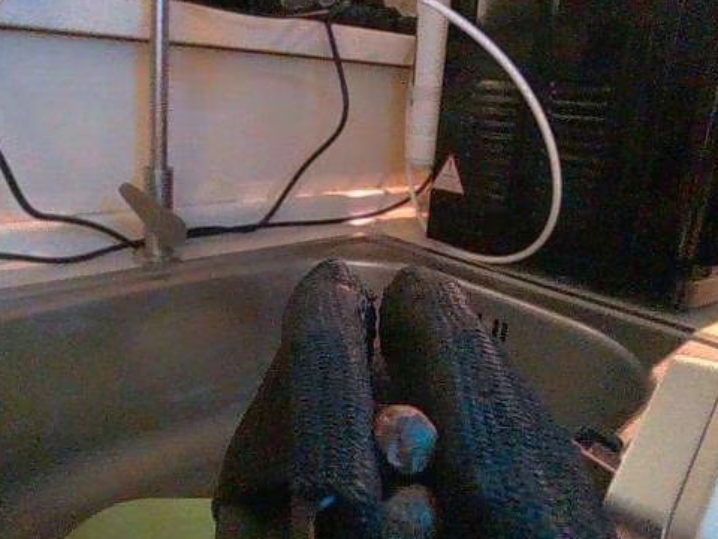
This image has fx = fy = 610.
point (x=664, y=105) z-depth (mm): 522
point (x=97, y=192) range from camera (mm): 561
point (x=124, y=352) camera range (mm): 517
